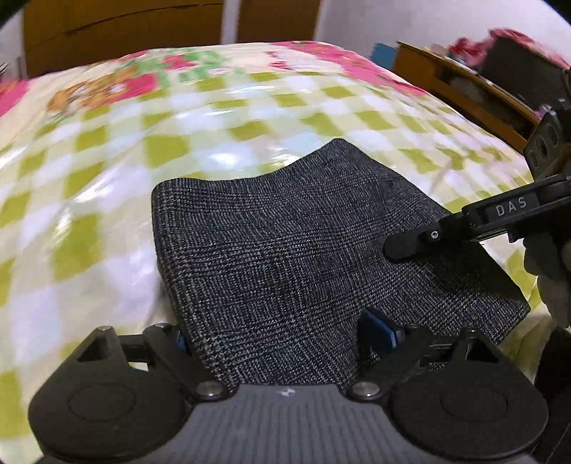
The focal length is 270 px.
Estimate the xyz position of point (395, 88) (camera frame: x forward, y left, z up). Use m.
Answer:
(0.650, -0.332, 0.478)

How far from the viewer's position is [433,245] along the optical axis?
5.86 inches

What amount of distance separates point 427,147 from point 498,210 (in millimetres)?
334

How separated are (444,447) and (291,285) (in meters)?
0.110

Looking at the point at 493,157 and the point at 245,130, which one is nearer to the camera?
the point at 245,130

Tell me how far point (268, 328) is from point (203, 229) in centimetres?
6.0

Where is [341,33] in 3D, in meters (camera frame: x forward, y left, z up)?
(2.013, -0.564, 2.161)

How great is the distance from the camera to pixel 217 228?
138mm

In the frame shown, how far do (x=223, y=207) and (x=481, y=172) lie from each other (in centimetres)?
47.4

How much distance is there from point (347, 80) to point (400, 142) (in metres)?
0.243

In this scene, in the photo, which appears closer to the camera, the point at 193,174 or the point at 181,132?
the point at 193,174

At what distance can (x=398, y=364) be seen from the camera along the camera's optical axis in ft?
0.229

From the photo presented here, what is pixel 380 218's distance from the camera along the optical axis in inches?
7.27

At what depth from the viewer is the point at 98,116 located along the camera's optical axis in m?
0.317

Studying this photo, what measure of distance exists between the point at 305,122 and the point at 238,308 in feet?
1.025

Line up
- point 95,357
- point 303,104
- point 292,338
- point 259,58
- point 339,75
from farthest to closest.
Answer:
point 259,58 > point 339,75 > point 303,104 > point 292,338 > point 95,357

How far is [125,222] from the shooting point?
7.59 inches

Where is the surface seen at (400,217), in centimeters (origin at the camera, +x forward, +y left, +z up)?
(18.6, -8.6, 2.2)

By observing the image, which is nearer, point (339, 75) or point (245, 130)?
point (245, 130)

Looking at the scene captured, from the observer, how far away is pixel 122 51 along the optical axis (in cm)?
125.6

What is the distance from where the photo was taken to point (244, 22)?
1.849m

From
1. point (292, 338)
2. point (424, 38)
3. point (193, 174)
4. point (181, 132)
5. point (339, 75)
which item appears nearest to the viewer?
point (292, 338)

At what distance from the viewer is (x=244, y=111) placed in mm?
348
